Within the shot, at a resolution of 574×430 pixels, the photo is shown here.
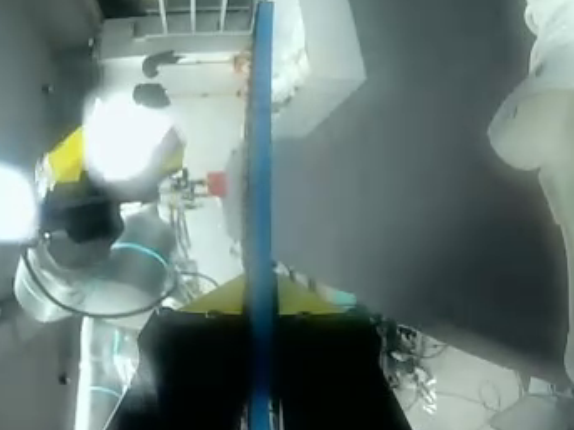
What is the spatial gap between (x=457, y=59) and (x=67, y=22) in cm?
515.4

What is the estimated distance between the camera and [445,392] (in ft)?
4.94

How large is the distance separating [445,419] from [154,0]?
601.0cm

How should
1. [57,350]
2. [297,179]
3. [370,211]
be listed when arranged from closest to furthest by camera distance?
1. [370,211]
2. [297,179]
3. [57,350]

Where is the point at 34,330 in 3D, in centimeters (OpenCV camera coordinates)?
(-267.5, 142.0, 300.6)

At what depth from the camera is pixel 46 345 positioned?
3.44m

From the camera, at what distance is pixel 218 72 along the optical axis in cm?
492.0

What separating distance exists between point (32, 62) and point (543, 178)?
472.7 centimetres

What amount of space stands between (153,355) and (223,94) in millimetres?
5287

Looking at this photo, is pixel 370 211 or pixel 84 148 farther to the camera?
pixel 370 211

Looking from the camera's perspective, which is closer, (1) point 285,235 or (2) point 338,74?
(2) point 338,74

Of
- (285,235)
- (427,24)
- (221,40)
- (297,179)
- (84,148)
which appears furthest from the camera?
(221,40)

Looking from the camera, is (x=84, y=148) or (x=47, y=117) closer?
(x=84, y=148)

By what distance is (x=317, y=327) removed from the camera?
0.278 feet

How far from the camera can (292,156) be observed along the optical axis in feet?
3.39

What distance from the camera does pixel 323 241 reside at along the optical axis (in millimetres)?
842

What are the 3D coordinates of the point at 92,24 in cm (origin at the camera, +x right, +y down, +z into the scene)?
(-293.4, -275.7, 415.1)

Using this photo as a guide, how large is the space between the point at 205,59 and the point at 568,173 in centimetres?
540.7

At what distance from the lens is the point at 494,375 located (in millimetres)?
1183

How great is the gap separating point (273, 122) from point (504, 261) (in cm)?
58.2

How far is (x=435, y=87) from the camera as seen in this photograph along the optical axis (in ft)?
1.22

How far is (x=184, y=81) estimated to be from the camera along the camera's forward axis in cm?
478.9

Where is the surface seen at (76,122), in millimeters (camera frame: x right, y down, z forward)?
(-3069, -1228, 4359)
